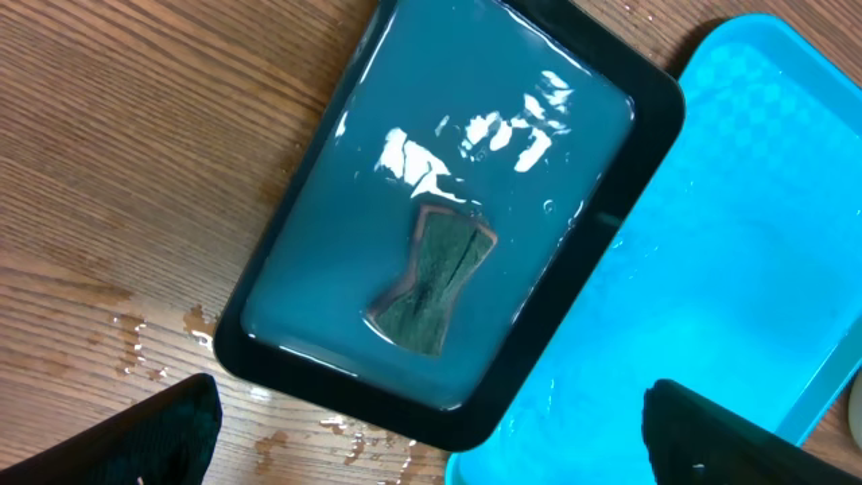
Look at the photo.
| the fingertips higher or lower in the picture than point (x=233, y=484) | Higher |
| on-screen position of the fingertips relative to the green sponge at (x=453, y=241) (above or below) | Below |
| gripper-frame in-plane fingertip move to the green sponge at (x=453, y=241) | Right: 1.3 cm, down: 4.3 cm |
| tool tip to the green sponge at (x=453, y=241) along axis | 16.7 cm |
